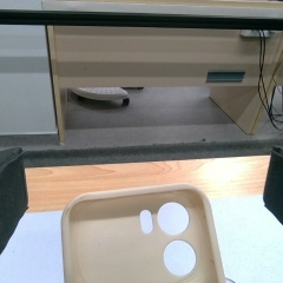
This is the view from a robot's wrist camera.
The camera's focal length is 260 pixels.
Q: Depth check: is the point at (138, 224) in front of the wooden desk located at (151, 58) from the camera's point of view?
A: Yes
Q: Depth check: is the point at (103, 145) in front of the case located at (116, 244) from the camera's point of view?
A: No
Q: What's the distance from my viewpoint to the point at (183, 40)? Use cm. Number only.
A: 126
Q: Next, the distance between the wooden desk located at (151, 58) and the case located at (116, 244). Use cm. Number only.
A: 124
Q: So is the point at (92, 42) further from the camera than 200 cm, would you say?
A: No
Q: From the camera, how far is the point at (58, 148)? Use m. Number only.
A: 1.41
